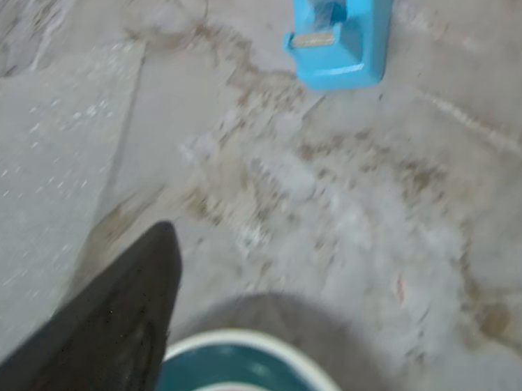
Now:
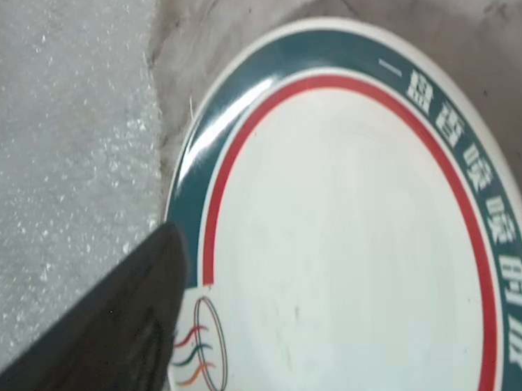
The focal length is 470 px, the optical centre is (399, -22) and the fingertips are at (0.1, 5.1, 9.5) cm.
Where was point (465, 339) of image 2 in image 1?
out of view
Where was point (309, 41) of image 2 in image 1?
[239, 355]
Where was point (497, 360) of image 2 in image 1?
out of view
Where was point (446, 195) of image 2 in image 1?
out of view
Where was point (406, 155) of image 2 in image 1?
out of view
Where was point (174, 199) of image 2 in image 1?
out of view
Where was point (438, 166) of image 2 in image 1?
out of view
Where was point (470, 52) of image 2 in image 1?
out of view
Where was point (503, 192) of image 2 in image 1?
out of view
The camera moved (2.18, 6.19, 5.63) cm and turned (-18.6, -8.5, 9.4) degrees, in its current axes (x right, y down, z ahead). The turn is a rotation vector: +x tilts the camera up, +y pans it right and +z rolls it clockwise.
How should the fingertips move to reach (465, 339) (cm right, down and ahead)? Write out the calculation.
Same point in image 1: out of view, so can't triangulate
Depth: about 15.0 cm
Right of the camera: about 2.1 cm
Down from the camera: about 10.8 cm
From the fingertips = (right, down, depth) - fingertips = (2.1, 10.8, 15.0) - (0.1, 5.1, 9.5) = (2.0, 5.7, 5.5) cm
Would the fingertips close on that exact spot? no
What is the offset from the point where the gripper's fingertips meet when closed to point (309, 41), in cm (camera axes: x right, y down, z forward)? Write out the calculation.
Same point in image 1: (239, 355)
Lens distortion: small, but non-square pixels can throw off triangulation
Depth: about 19.2 cm
Right of the camera: about -3.7 cm
Down from the camera: about 2.4 cm
From the fingertips = (right, down, depth) - fingertips = (-3.7, 2.4, 19.2) - (0.1, 5.1, 9.5) = (-3.8, -2.7, 9.7) cm
Would the fingertips close on that exact spot? no
